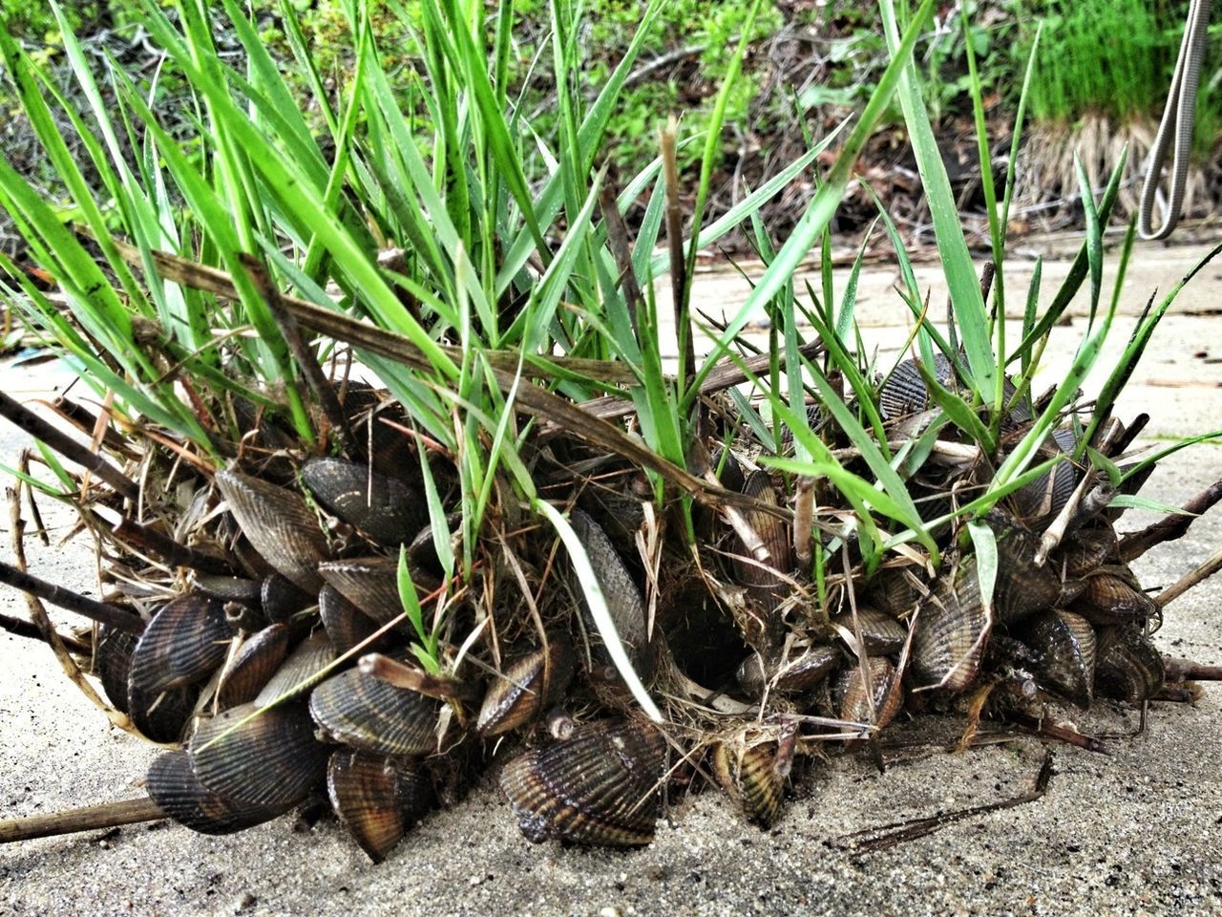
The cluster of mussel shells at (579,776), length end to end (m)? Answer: Roughly 0.403 m.
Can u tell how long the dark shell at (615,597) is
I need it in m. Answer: Roughly 0.070 m.
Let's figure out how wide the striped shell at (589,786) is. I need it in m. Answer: Roughly 0.046 m.
